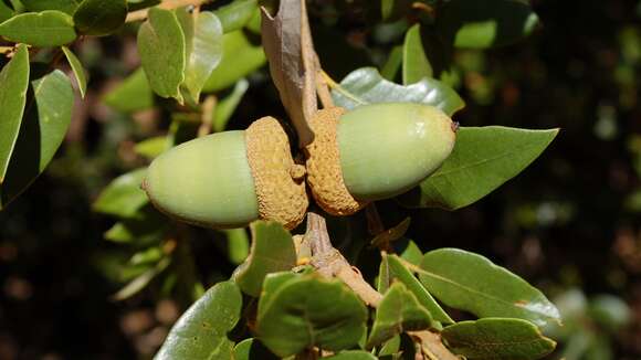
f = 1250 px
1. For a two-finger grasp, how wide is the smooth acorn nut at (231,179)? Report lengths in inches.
0.6 in.
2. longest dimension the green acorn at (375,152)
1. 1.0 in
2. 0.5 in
1.
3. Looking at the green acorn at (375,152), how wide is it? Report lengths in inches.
0.6 in.
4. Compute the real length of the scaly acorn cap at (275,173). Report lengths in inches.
0.8 in.
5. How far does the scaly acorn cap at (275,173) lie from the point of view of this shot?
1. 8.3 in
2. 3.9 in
1.
